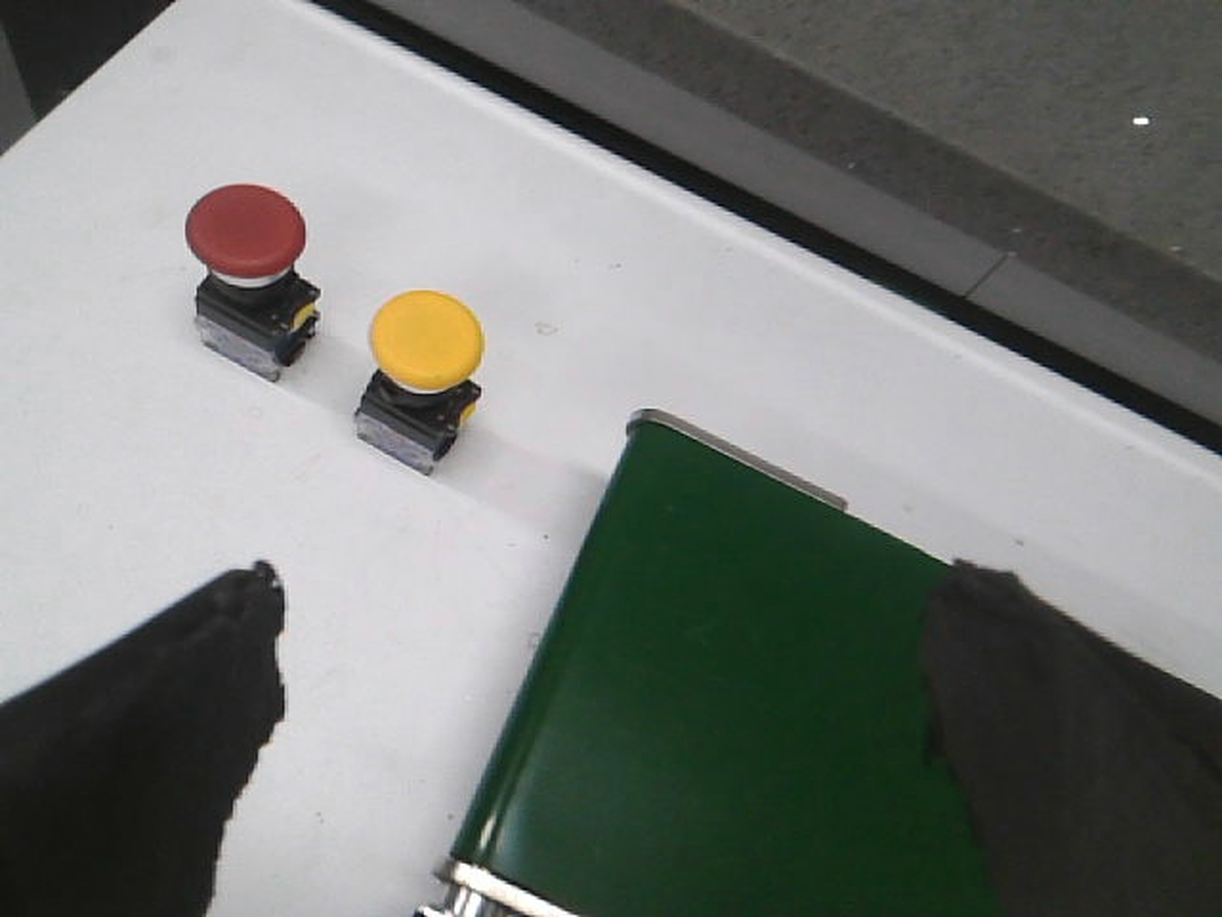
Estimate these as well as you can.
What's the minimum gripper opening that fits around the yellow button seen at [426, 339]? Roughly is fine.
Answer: About 36 mm, judging by the image.
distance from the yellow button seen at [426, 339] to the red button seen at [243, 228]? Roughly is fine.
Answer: Around 72 mm.
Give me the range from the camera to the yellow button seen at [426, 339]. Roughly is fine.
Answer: Somewhere near 315 mm.
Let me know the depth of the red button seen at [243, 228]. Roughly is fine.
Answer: 318 mm, roughly.
